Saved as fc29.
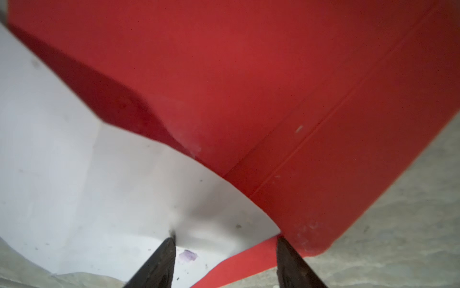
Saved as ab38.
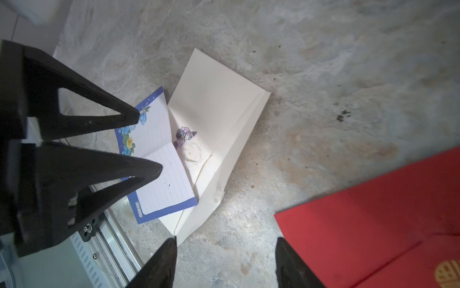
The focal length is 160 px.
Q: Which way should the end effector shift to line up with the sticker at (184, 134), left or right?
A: left
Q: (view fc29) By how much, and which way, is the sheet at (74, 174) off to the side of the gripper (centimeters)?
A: 6.5 cm left
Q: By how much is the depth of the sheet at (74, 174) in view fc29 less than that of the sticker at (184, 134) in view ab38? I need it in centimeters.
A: 15.4 cm
